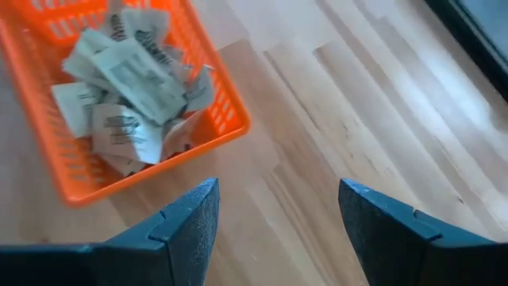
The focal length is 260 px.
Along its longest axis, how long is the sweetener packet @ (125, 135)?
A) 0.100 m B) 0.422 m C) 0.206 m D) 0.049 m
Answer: D
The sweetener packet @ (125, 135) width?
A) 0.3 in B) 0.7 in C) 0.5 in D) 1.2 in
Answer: D
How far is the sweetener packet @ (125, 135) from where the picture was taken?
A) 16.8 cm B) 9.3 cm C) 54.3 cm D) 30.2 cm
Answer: A
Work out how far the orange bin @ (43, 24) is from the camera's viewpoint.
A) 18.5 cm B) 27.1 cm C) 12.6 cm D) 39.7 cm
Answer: A
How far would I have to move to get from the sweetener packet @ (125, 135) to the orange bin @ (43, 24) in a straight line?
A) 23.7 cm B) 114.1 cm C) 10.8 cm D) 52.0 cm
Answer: C
